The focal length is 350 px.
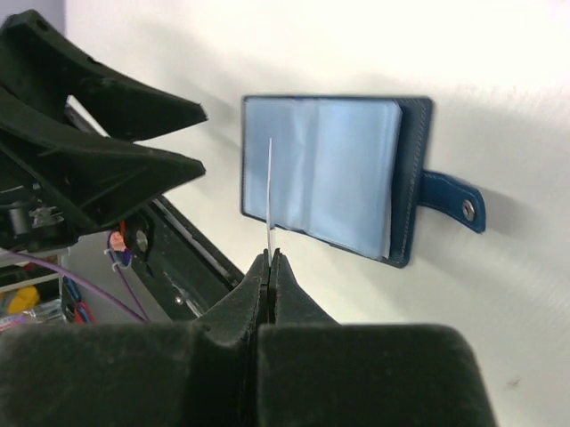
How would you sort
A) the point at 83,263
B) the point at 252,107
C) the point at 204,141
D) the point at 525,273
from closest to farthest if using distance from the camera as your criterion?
the point at 525,273 → the point at 252,107 → the point at 204,141 → the point at 83,263

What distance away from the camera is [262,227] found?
31.1 centimetres

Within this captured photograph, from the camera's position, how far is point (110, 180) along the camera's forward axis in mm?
217

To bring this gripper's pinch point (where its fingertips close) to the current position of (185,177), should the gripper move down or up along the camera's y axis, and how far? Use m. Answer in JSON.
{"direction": "up", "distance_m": 0.045}

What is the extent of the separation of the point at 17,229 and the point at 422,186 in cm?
43.7

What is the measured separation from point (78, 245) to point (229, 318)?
2.458 feet

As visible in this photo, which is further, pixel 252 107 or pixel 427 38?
pixel 252 107

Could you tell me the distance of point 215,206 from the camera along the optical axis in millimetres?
353

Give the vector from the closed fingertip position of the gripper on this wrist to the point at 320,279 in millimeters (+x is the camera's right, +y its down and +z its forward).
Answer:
(32, 31, 126)

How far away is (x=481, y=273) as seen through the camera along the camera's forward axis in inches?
7.55

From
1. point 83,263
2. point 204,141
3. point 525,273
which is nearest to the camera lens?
point 525,273

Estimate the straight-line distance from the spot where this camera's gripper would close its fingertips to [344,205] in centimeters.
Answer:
10.1

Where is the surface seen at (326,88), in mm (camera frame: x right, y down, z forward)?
(27, -87, 239)

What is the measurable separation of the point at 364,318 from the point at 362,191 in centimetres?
9.4

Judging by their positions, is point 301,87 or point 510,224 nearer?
point 510,224

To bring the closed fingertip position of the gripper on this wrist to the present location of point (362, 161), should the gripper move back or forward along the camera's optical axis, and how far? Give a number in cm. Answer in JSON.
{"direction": "forward", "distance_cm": 7.1}

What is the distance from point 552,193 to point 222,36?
271mm

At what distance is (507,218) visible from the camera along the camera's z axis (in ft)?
0.585

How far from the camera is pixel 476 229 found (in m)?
0.162

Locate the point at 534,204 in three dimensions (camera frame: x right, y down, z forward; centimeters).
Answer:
(12.1, -0.6, 16.9)

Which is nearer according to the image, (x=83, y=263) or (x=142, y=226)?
(x=142, y=226)

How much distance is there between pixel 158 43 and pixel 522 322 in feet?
1.328

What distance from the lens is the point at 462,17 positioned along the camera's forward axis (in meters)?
0.176

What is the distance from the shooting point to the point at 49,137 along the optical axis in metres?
0.179

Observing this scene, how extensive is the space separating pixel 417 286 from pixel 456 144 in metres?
0.089

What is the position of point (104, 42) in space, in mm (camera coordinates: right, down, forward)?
(-244, -232, 462)

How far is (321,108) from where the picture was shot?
0.772 feet
